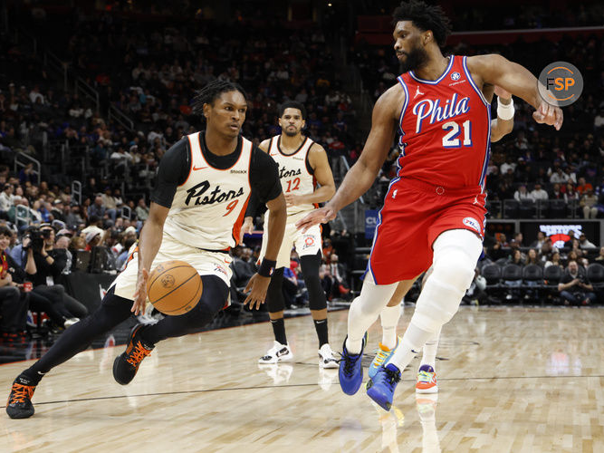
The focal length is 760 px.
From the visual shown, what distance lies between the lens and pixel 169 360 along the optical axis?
6689 mm

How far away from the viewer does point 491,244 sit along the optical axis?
18.1 meters

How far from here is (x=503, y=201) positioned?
19860 millimetres

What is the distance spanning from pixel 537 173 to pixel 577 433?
62.3 ft

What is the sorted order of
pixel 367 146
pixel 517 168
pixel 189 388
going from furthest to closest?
pixel 517 168 > pixel 189 388 > pixel 367 146

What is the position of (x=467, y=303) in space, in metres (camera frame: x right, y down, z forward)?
(3.69, 1.70, 16.91)

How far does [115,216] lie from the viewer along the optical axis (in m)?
15.9

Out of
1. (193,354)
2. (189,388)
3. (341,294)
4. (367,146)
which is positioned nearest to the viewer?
(367,146)

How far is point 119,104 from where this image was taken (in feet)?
78.6

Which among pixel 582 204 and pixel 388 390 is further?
pixel 582 204

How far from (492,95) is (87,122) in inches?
729

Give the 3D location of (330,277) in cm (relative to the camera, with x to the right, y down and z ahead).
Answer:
(62, 110, 1629)

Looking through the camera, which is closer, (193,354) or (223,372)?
(223,372)

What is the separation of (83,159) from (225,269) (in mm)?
15131

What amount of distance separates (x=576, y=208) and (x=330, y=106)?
952 cm

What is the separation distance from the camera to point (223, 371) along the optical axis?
590cm

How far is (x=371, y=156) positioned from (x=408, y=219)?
419 mm

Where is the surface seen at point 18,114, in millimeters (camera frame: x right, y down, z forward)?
(-7272, -2870, 19404)

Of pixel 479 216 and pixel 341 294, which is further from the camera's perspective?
pixel 341 294

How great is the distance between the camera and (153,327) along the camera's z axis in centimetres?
416

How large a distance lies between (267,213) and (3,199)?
29.7ft

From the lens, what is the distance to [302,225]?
379cm

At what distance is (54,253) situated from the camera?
966 cm
